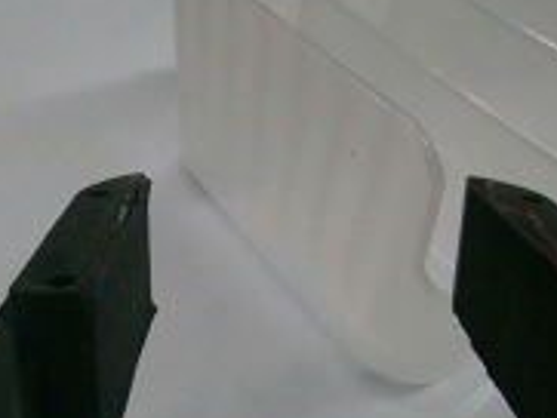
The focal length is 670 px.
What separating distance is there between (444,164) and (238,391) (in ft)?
0.31

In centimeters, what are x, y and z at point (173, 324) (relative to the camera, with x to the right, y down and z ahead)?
(-3.2, 3.4, 19.9)

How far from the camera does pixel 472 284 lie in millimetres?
98

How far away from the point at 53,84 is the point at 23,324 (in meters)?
0.22

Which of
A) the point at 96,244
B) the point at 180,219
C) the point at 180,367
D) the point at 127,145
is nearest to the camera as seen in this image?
the point at 96,244

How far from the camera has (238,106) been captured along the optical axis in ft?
0.63

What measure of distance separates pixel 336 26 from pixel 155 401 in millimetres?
140

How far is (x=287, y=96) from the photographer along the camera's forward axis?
6.66 inches

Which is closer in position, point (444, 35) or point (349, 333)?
point (349, 333)

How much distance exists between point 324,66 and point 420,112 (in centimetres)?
7.4

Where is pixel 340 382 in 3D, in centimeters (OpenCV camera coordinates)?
(1.7, 5.0, 19.5)

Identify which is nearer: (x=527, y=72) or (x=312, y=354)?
(x=312, y=354)

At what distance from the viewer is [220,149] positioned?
213 mm

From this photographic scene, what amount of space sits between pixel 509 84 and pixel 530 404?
7.22 inches

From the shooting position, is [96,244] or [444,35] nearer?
[96,244]

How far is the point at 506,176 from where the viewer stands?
0.652 ft

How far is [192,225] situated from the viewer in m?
0.23

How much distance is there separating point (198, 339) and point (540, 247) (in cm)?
13.1

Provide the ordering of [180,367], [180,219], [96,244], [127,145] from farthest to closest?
[127,145]
[180,219]
[180,367]
[96,244]

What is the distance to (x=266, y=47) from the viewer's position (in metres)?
0.17

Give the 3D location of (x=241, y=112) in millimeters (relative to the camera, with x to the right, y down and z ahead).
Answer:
(-11, -28, 193)

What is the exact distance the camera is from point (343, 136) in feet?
0.51

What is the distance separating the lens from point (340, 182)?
6.50 inches
